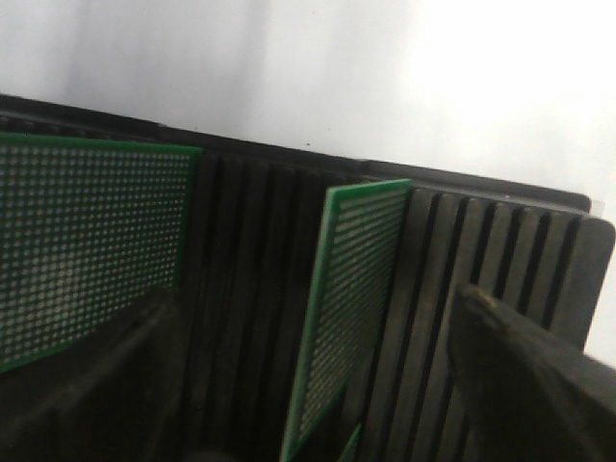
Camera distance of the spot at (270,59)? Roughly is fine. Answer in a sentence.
From where the picture was taken, the spot at (270,59) is about 20 cm away.
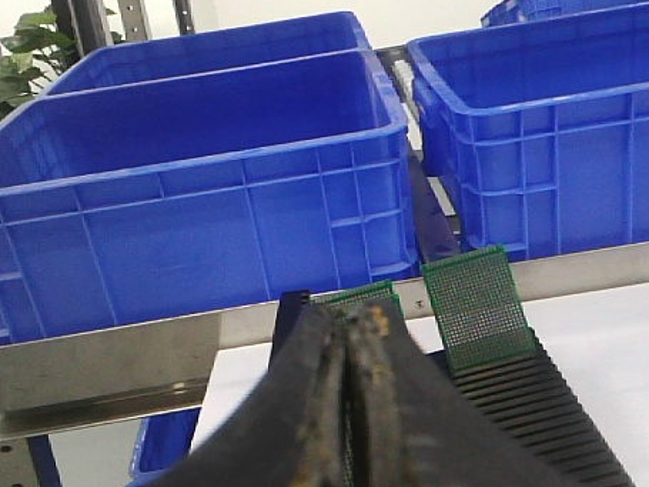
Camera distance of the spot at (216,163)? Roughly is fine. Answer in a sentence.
From where the picture was taken, the spot at (216,163) is about 58 cm away.
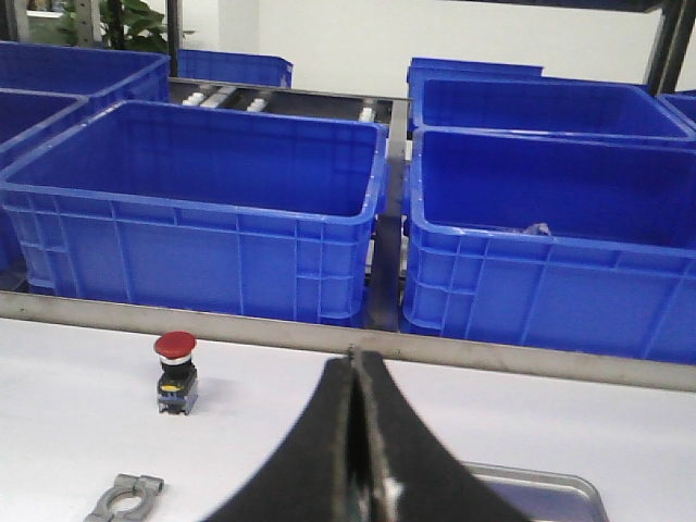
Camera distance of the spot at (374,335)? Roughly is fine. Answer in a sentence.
From where the picture was taken, the spot at (374,335) is about 63 cm away.
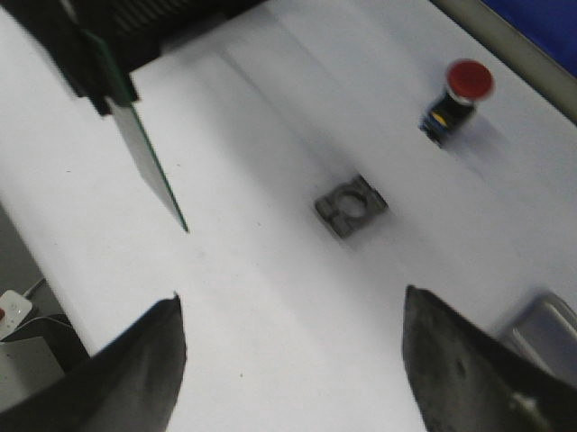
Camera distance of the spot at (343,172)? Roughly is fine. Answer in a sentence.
From where the picture was taken, the spot at (343,172) is about 41 cm away.
